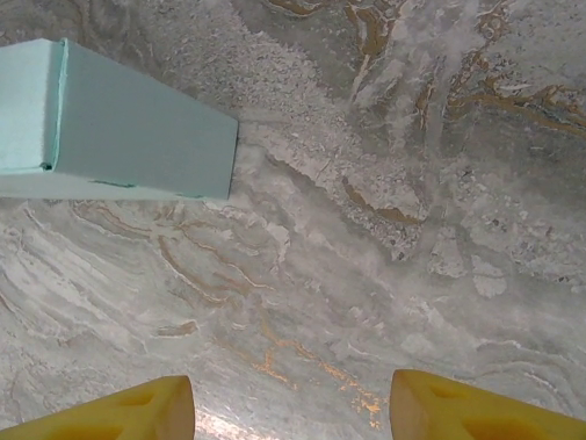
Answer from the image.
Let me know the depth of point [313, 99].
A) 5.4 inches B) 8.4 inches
B
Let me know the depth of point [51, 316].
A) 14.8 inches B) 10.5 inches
B
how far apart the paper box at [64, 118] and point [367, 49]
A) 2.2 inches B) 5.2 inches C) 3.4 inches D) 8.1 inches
B
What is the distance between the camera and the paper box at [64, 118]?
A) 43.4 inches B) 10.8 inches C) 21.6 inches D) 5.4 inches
D
